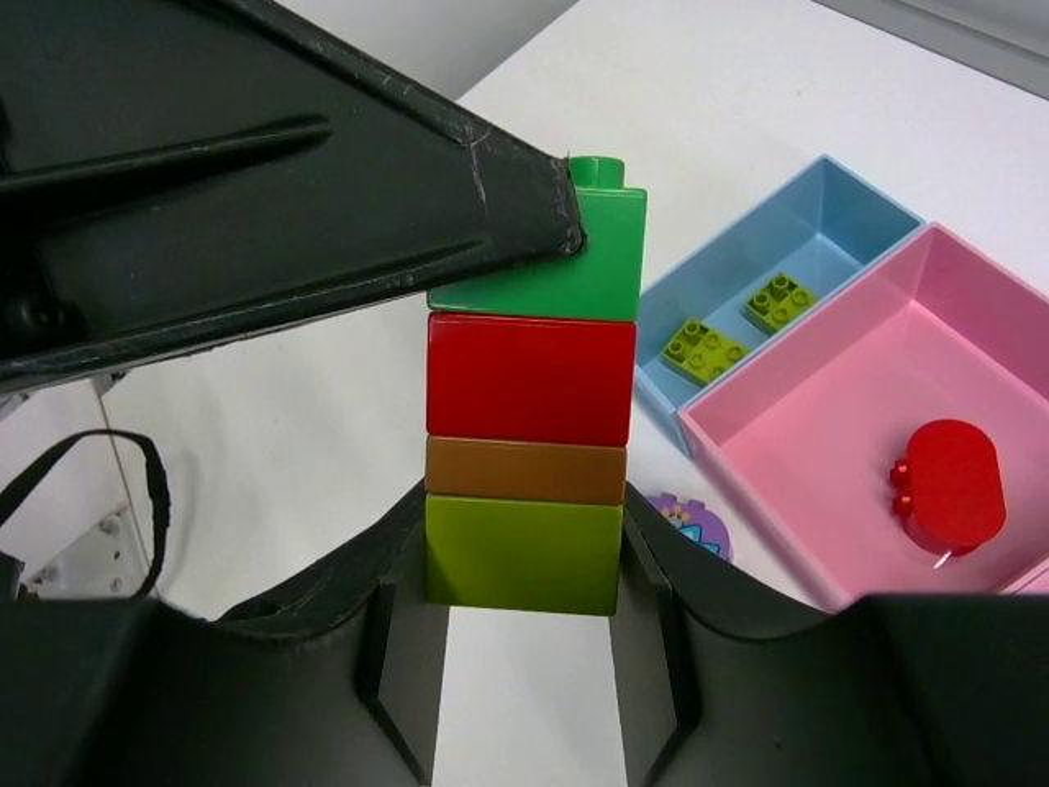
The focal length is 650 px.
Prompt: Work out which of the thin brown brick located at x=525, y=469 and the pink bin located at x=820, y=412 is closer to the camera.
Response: thin brown brick

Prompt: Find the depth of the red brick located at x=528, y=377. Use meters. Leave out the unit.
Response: 0.102

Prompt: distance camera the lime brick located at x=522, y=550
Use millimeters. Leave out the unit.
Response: 108

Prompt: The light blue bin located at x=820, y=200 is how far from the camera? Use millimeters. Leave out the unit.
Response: 396

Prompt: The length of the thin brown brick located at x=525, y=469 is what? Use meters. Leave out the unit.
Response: 0.032

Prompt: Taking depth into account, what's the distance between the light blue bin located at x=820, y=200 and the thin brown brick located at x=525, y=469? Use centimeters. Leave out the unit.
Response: 36.6

